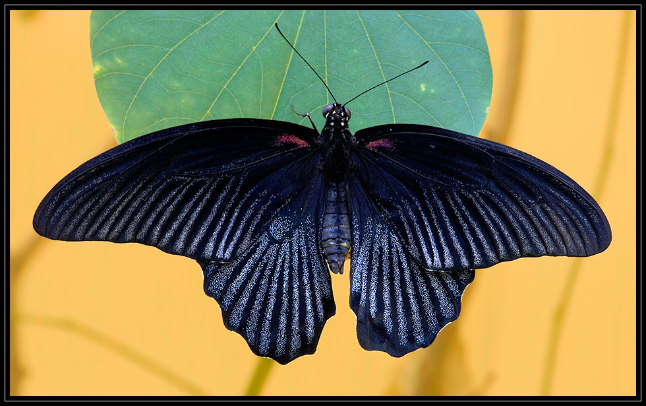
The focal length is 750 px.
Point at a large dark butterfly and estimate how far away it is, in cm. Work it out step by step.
Location: (326, 216)
Edges: (37, 208), (607, 232)
Apparent size = √((607 − 37)² + (232 − 208)²) = 571 px
Actual size ≈ 12.2 cm
Depth = focal length × actual size / apparent size = 750 × 12.2 / 571 = 16.0 cm
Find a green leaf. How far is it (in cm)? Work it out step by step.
Location: (277, 79)
Edges: (93, 66), (488, 69)
Apparent size = √((488 − 93)² + (69 − 66)²) = 395 px
Actual size ≈ 8.9 cm
Depth = focal length × actual size / apparent size = 750 × 8.9 / 395 = 16.9 cm
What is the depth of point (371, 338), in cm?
16.3
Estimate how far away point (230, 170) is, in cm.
16.0
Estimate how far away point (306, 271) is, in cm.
16.7
